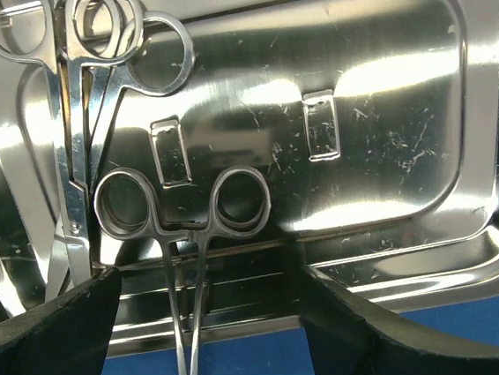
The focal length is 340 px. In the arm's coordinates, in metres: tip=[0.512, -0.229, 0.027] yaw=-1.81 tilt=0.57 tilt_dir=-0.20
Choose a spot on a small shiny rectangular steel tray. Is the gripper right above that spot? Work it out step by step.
Small shiny rectangular steel tray: at (364, 176)
Going straight down, the gripper lands at: (210, 269)
Offset right in the picture ≈ 0.062 m
Offset up in the picture ≈ 0.041 m
Picture right, in the arm's axes = (cos(yaw), sin(yaw)) = (cos(-1.81), sin(-1.81)) = (-0.237, -0.972)
Picture up, in the arm's axes = (-sin(yaw), cos(yaw)) = (0.972, -0.237)
Move = offset right × picture right + offset up × picture up = 0.062 × (-0.237, -0.972) + 0.041 × (0.972, -0.237) = (0.025, -0.070) m
Target = tip + move = (0.512, -0.229) + (0.025, -0.070) = (0.537, -0.299) m
Length of the move = √(0.025² + (-0.070)²) = 0.074 m
Lined up (within 0.02 m)? 0.074 ≥ 0.02, so no
